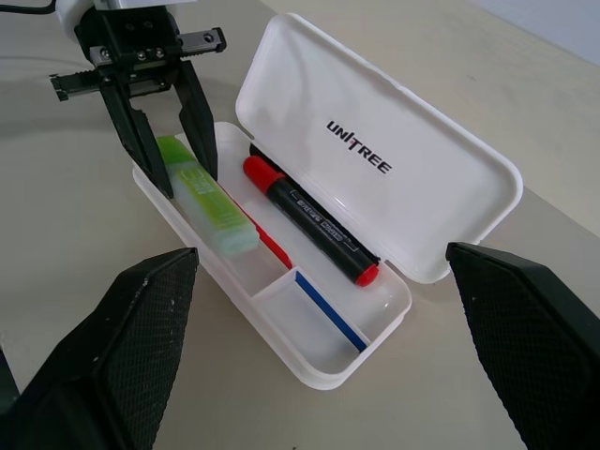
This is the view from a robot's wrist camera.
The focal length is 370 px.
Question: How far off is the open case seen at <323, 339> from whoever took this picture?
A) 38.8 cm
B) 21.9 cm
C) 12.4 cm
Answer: B

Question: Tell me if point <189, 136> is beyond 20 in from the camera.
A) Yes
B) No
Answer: B

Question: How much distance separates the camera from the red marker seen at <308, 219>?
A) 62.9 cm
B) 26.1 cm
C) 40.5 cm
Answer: B

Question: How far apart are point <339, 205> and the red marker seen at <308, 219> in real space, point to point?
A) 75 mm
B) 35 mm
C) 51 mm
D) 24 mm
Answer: B

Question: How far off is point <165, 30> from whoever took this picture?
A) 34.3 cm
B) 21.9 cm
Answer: B

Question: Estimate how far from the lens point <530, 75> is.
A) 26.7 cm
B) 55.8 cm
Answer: B

